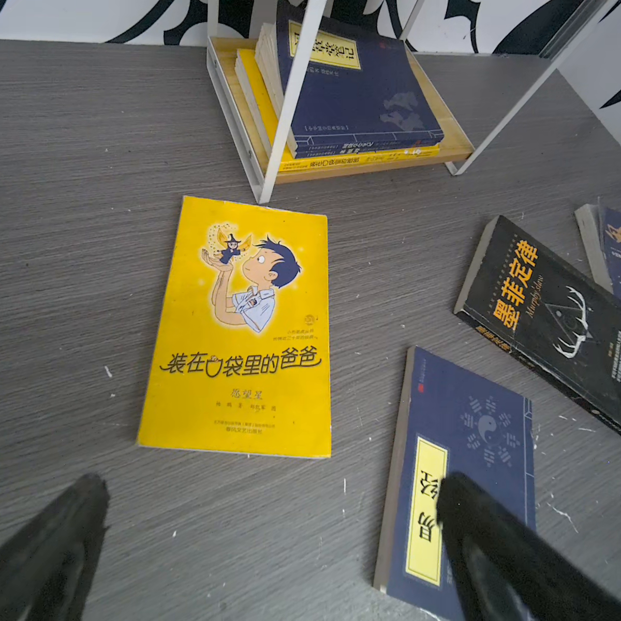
the yellow book at pixel (x=240, y=333) how wide
Roughly is fine. 6 in
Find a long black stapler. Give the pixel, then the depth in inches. No long black stapler in view, so I can't say.
